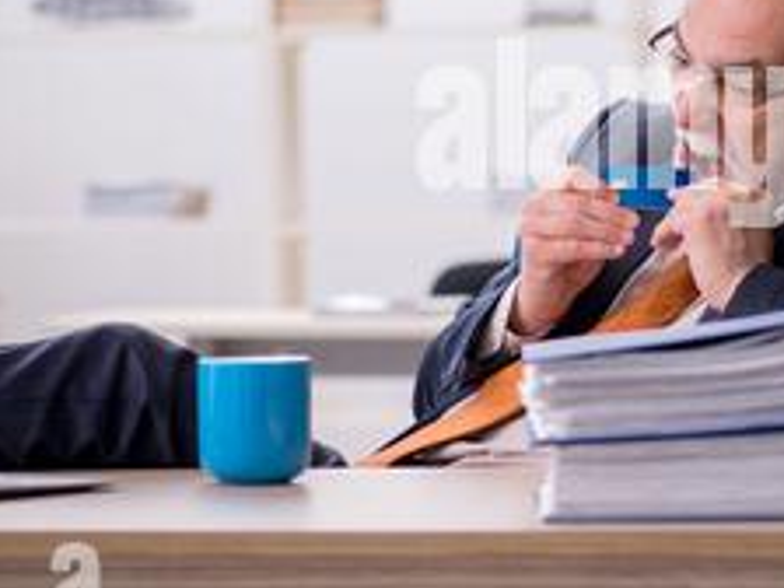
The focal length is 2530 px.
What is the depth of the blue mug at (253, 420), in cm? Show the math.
Edges: (253, 356), (253, 485)
Real size ≈ 8.8 cm
Apparent size = 485 - 356 = 129 px
Depth = focal length · real size / apparent size = 2530 · 8.8 / 129 = 172.6 cm
